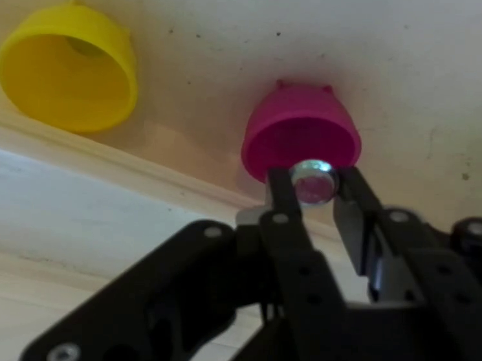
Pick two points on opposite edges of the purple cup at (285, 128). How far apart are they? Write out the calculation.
Actual size ~ 5.1 cm
Opposite edges: (243, 136), (350, 117)
Apparent size = sqrt((350 - 243)**2 + (136 - 117)**2) = 109 px
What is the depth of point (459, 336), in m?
0.077
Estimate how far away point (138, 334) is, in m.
0.088
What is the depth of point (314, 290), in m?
0.091
